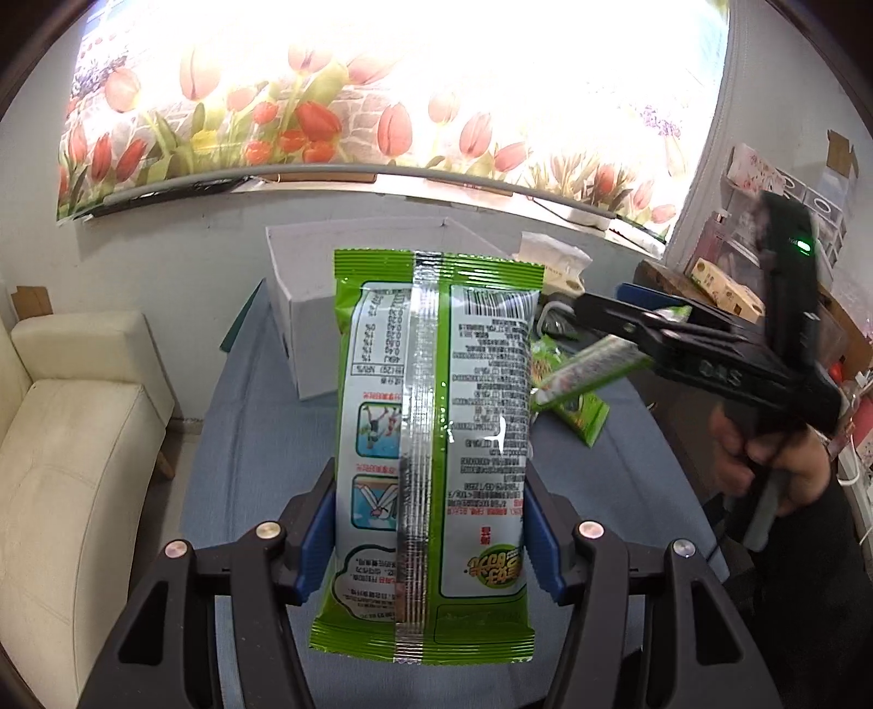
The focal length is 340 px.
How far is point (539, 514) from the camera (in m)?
0.08
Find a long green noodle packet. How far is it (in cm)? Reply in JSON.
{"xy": [425, 580], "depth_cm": 8.6}
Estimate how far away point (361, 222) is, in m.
0.43
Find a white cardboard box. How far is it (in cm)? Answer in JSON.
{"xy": [301, 284], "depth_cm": 44.9}
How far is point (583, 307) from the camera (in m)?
0.18
